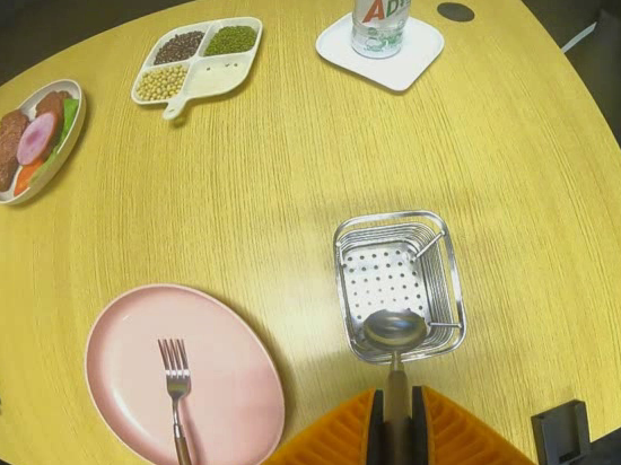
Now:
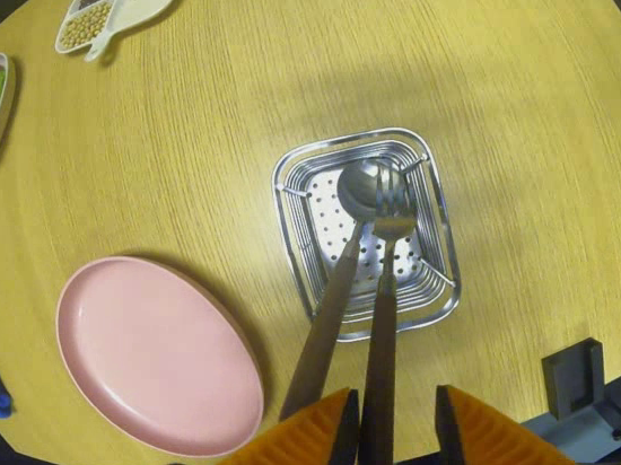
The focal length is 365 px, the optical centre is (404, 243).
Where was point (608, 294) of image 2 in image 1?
[589, 362]
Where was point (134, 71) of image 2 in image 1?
[203, 137]
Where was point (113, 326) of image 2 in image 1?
[144, 351]
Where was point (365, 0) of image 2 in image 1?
[397, 108]
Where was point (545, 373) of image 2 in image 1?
[535, 428]
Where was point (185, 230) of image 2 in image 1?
[233, 280]
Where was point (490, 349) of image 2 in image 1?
[485, 404]
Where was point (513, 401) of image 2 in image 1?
hidden
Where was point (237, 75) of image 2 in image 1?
[293, 160]
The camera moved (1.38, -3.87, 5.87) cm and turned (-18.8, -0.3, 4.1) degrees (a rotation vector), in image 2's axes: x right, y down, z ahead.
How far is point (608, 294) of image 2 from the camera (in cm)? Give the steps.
Match in image 1: (589, 362)
Lens distortion: too large to triangulate
Depth ≈ 29.3 cm
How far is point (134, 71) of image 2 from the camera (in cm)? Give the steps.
Match in image 1: (203, 137)
Lens distortion: too large to triangulate
Depth ≈ 21.8 cm
